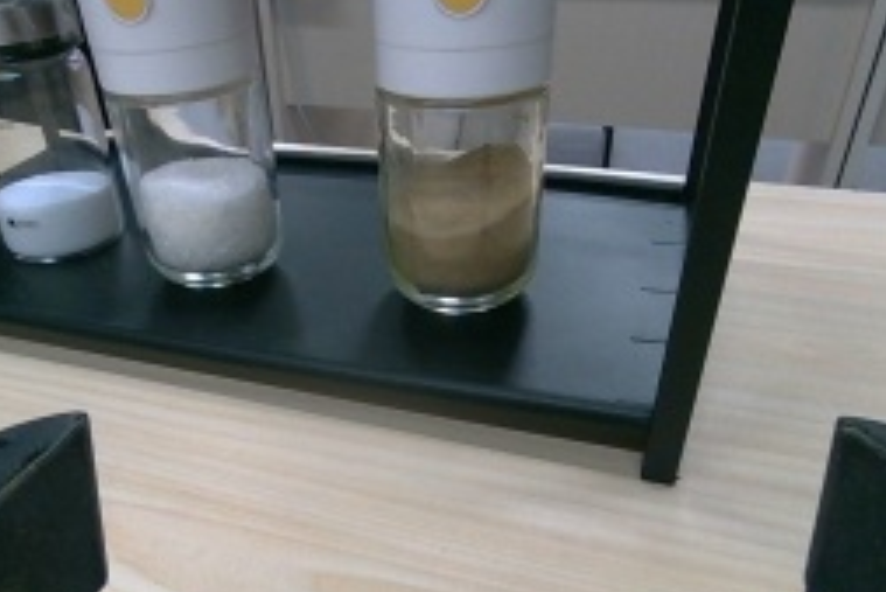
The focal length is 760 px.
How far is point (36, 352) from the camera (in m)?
0.30
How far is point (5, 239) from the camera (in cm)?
35.0
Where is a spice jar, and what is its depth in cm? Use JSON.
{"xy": [467, 19], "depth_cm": 22.4}
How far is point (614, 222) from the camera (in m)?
0.36
